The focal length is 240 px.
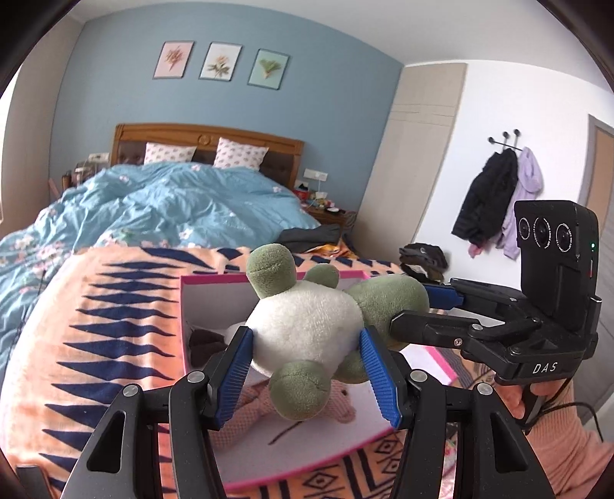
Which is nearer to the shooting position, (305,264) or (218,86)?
(305,264)

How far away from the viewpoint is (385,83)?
5.938ft

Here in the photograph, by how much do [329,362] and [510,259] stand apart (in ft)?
5.307

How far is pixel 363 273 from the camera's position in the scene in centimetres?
39.7

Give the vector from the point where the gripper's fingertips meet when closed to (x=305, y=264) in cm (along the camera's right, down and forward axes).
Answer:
(-0.7, -5.2, 46.6)

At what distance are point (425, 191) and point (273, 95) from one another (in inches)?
61.72

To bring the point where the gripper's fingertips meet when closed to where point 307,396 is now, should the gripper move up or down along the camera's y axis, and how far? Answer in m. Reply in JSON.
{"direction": "down", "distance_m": 0.020}

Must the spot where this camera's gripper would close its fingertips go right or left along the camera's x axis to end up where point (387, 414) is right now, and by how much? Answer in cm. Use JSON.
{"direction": "right", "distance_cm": 2.9}

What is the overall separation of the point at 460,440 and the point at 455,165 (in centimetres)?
197.3

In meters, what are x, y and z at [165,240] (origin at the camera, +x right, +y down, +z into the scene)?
(-0.479, -0.103, 0.688)

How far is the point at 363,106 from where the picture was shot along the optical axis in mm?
1923

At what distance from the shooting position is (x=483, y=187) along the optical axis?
3.565ft

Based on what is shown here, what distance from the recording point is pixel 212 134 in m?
1.637

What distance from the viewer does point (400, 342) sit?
122mm

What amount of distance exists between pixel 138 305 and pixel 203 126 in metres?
1.895

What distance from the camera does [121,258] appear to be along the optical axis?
0.406 m

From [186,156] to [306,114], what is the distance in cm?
112.2

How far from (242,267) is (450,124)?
199.6cm

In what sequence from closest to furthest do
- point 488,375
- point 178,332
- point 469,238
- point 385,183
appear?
point 178,332 < point 488,375 < point 469,238 < point 385,183

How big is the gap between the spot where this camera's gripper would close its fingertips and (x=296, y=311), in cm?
2.3

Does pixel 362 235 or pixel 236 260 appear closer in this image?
pixel 236 260

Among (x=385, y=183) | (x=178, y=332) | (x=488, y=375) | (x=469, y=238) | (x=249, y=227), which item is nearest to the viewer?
(x=178, y=332)

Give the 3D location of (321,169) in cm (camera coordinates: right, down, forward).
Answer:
(12.6, -100.8, 218.9)

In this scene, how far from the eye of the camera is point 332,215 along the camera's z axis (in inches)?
82.32

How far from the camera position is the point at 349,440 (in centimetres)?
24.0

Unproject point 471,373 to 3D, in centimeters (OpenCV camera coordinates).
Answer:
(35.0, 22.0, 38.5)
